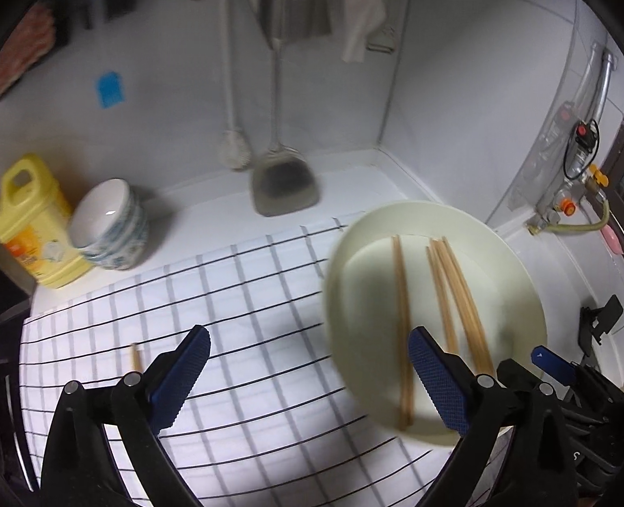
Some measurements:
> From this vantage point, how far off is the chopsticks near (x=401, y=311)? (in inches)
The depth is 10.3 in.
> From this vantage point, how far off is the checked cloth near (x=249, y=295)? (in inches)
The depth is 11.3 in.
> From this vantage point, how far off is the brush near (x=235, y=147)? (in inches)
The depth is 13.0 in.
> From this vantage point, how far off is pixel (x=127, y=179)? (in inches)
The depth is 11.4 in.
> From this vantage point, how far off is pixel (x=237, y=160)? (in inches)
The depth is 13.6 in.
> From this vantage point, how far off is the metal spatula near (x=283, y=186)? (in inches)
The depth is 13.1 in.
